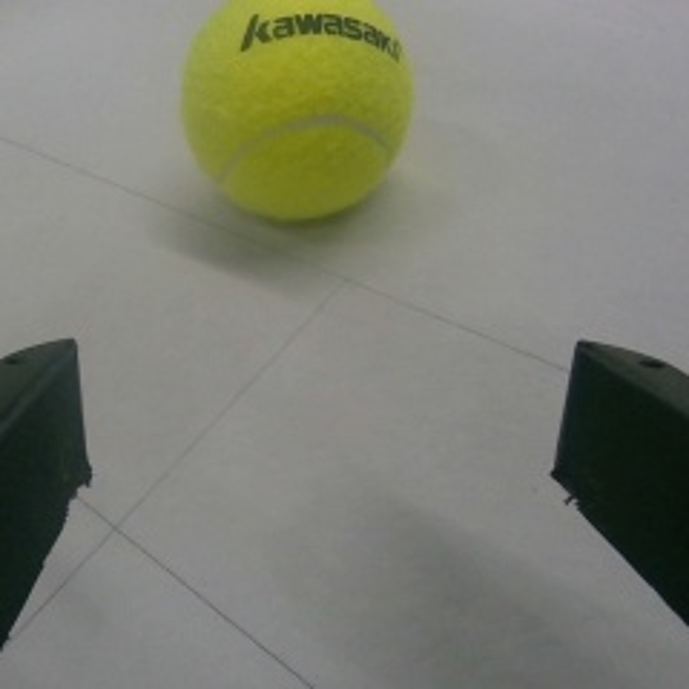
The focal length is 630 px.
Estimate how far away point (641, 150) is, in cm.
20.3
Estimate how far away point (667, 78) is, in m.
0.229
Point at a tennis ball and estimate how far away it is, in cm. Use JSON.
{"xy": [297, 73], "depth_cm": 15.4}
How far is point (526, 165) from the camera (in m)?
0.206
